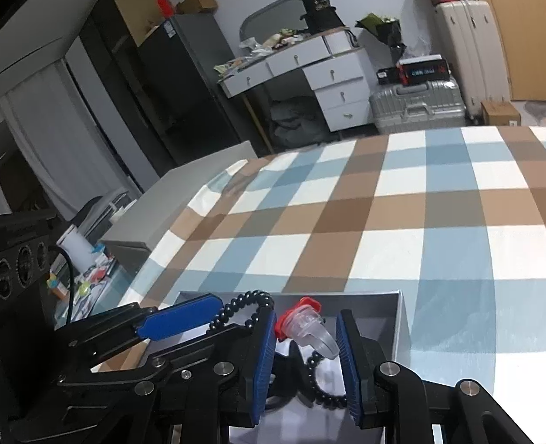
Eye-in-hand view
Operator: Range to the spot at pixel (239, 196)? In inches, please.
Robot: 19.5 inches
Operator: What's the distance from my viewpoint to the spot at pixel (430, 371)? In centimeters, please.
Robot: 12.8 centimeters
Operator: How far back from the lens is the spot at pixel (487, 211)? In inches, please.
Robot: 7.9 inches
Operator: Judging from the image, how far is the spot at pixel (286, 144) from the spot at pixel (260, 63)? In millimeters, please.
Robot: 634 millimeters
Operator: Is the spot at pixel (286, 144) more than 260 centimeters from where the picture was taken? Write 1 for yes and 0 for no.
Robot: 0
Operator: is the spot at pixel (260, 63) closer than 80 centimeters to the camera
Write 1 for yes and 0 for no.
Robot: 0
